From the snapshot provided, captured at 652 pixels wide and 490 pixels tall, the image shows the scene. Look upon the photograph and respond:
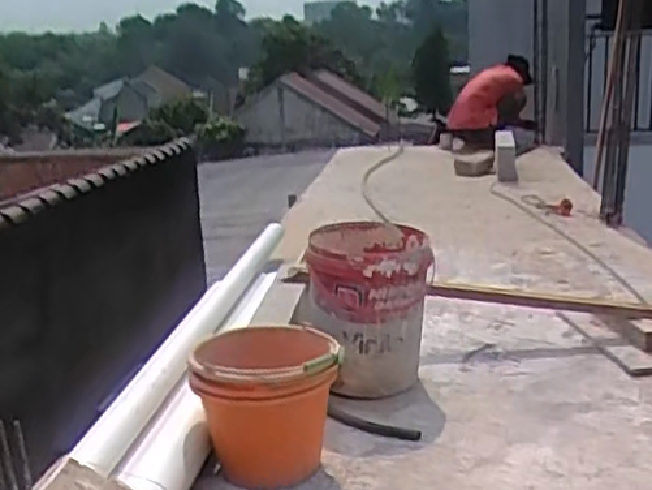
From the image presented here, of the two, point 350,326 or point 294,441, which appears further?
point 350,326

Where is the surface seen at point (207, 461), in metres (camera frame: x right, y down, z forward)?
(-0.250, 0.458, 1.701)

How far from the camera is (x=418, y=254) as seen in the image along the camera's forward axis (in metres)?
2.086

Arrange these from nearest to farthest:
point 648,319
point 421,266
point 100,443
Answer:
point 100,443, point 421,266, point 648,319

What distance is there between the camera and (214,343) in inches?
68.14

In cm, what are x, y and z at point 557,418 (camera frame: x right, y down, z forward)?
(54.3, 40.7, 187.9)

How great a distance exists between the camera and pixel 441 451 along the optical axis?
1.745 m

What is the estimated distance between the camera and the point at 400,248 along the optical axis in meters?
2.174

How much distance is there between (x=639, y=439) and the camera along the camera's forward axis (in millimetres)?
1752

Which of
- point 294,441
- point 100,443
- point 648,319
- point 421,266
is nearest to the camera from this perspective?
point 294,441

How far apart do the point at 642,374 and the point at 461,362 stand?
0.479m

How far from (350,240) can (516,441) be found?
72.6 cm

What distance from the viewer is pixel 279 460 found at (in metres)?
1.701

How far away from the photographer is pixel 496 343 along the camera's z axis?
2407 millimetres

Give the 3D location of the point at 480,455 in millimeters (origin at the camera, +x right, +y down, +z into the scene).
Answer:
(332, 451, 1720)

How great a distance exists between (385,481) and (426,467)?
0.302 feet

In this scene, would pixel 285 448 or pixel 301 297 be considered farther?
pixel 301 297

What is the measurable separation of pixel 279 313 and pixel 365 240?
310 millimetres

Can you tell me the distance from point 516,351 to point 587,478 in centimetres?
71.7

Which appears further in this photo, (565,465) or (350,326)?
(350,326)

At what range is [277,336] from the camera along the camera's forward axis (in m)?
1.731

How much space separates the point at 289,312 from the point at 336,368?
1.996 ft

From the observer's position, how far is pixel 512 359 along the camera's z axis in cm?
226.2
